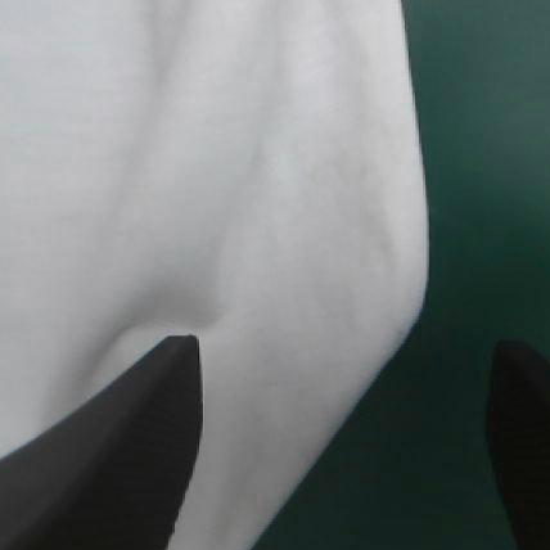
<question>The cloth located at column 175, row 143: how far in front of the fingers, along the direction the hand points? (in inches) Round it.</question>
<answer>1</answer>
